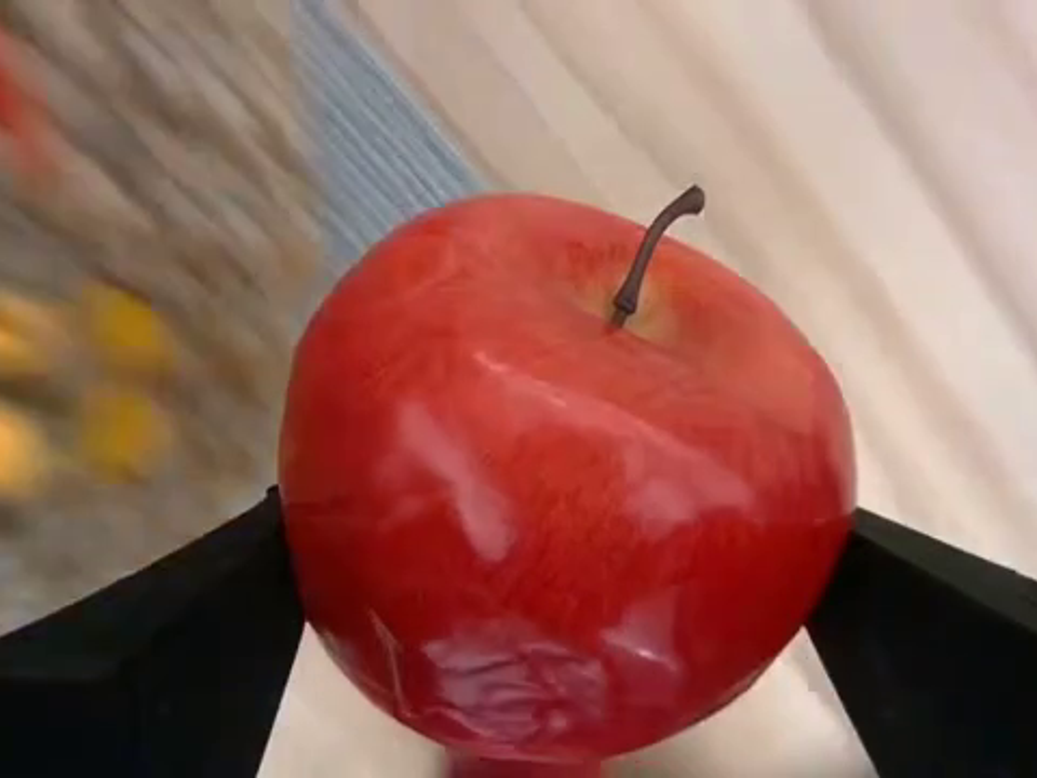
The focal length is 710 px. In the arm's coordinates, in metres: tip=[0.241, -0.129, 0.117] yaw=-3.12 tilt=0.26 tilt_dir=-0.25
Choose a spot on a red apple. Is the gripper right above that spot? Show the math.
Red apple: at (562, 463)
Going straight down, the gripper lands at: (560, 511)
Error right in the picture ≈ 0.005 m
Error up in the picture ≈ 0.021 m
Picture right, in the arm's axes = (cos(yaw), sin(yaw)) = (cos(-3.12), sin(-3.12)) = (-1.000, -0.022)
Picture up, in the arm's axes = (-sin(yaw), cos(yaw)) = (0.022, -1.000)
Move = error right × picture right + error up × picture up = 0.005 × (-1.000, -0.022) + 0.021 × (0.022, -1.000) = (-0.005, -0.021) m
Goal = tip + move = (0.241, -0.129) + (-0.005, -0.021) = (0.236, -0.150) m
Length of the move = √((-0.005)² + (-0.021)²) = 0.022 m
Lined up (within 0.02 m)? 0.022 ≥ 0.02, so no
